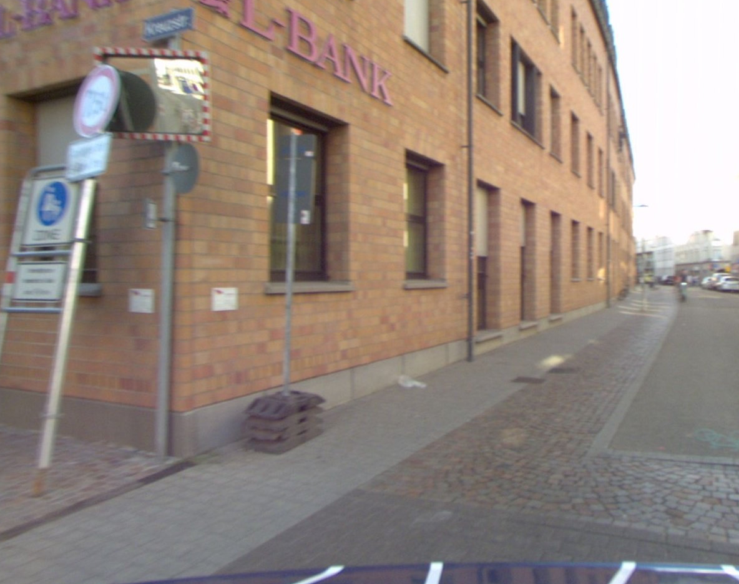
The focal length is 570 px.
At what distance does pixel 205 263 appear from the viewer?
5389 millimetres

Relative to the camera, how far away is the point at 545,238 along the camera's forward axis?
1549 cm

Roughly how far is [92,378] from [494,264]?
8744mm

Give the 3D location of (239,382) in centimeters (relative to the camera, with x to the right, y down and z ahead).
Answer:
(-122, 88, 577)

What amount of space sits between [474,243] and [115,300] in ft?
20.3

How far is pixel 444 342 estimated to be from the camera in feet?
34.7

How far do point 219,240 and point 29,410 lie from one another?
8.87 ft

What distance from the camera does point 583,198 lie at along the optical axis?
20.1 m

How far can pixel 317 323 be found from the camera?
6791mm

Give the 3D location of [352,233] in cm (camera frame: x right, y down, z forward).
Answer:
(-17, -76, 733)

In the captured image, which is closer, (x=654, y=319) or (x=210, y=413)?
(x=210, y=413)

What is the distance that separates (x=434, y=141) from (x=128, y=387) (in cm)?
610

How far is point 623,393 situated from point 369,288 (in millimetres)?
3873

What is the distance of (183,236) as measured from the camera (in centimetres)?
517

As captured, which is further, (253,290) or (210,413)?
(253,290)

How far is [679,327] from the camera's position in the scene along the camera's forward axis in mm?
15799

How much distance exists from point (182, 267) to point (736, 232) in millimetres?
71129

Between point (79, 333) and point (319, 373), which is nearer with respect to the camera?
point (79, 333)

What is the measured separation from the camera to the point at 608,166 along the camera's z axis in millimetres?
25537

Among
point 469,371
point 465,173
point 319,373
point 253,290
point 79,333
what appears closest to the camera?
point 79,333

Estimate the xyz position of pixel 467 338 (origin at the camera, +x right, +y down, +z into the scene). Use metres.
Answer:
(1.92, 0.87, 10.65)

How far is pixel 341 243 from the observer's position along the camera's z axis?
7.31 metres

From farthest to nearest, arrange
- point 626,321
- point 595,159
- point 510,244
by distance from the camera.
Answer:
point 595,159 > point 626,321 > point 510,244
